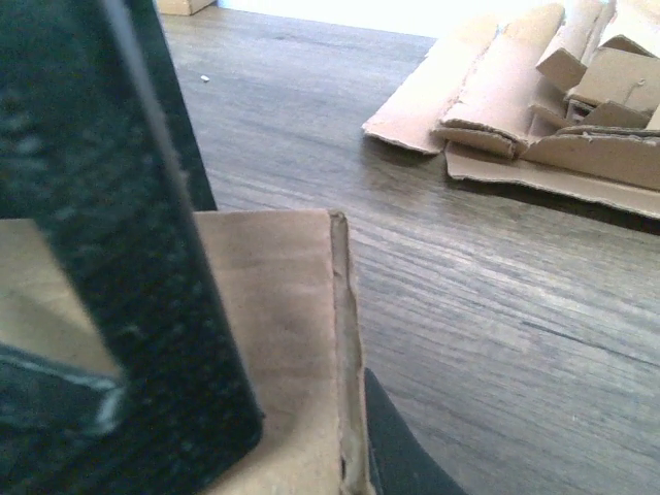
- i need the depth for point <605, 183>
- That's 0.226 meters.
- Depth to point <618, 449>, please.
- Roughly 0.133 meters.
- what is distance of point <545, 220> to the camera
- The depth is 0.222 meters.
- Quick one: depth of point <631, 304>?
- 0.178 meters.
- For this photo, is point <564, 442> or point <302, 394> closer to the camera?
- Point <302, 394>, by the look of it.
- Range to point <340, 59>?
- It's about 0.419 meters away.
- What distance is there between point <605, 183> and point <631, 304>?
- It's about 0.081 meters.
